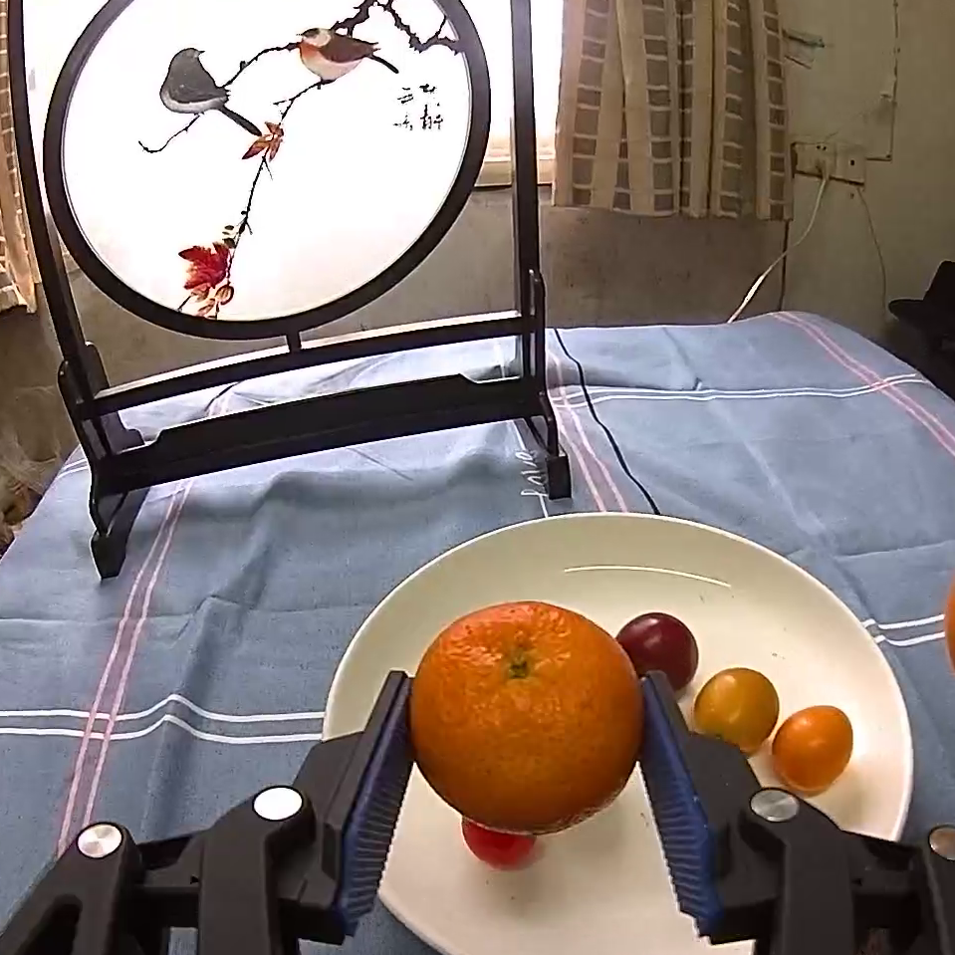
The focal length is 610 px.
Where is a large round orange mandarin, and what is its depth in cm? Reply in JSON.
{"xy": [524, 693], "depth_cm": 9.9}
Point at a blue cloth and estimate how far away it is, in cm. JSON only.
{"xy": [142, 698], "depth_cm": 28.2}
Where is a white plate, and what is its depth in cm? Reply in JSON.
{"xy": [585, 927], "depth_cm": 19.4}
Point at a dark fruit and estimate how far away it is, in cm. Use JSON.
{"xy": [657, 639], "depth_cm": 26.2}
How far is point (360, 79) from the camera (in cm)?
30.0
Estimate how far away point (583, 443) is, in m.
0.483
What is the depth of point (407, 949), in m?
0.191
